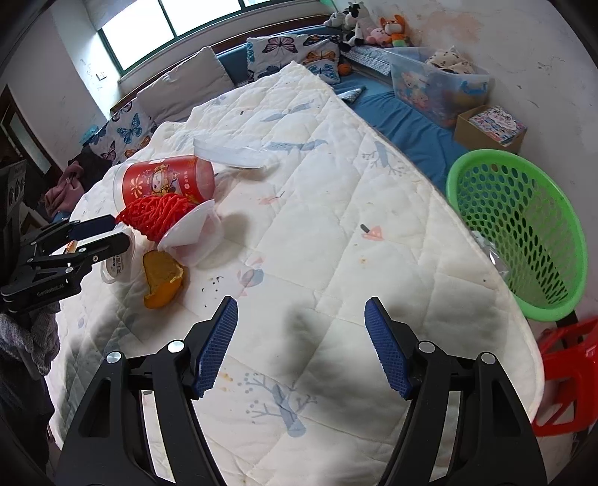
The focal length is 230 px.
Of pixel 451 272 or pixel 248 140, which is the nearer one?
pixel 451 272

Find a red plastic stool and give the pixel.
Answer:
[564,374]

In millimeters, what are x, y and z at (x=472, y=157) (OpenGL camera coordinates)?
(249, 122, -249)

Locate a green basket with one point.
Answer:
[523, 232]

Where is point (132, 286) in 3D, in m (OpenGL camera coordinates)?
(-0.201, -0.054, -0.217)

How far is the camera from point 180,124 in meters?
0.44

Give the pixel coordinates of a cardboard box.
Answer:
(490,127)

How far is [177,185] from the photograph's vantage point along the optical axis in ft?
0.71

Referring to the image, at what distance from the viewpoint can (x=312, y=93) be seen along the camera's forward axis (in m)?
0.35

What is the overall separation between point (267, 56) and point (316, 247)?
1447 millimetres

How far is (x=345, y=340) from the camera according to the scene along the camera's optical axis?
0.15 meters

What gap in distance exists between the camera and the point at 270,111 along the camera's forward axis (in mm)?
351

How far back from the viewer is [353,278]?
0.17 meters

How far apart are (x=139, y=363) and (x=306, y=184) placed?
0.692 feet

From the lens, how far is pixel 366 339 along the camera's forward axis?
0.472ft

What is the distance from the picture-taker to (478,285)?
0.14m

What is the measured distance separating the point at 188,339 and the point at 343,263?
0.424ft

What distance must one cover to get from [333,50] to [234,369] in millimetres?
1620

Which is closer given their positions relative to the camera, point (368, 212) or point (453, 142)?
point (368, 212)
